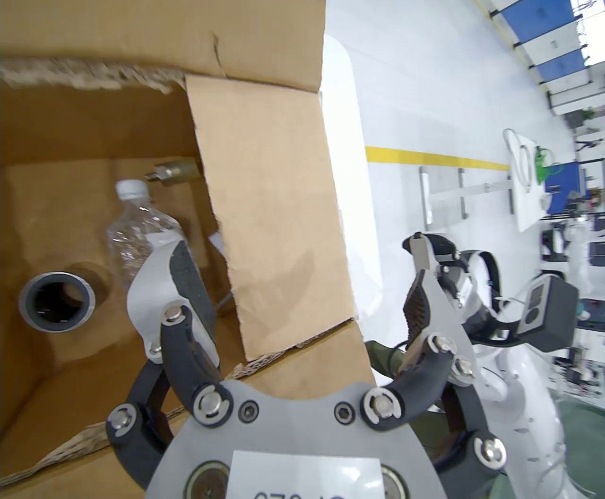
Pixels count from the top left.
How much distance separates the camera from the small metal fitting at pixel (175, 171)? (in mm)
roughly 265 mm
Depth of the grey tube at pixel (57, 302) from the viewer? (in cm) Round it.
roughly 21 cm
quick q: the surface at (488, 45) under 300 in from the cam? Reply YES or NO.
YES
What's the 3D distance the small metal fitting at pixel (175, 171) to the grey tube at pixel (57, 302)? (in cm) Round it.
roughly 18 cm
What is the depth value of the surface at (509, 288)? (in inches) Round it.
roughly 114 in
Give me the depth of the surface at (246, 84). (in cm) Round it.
roughly 17 cm
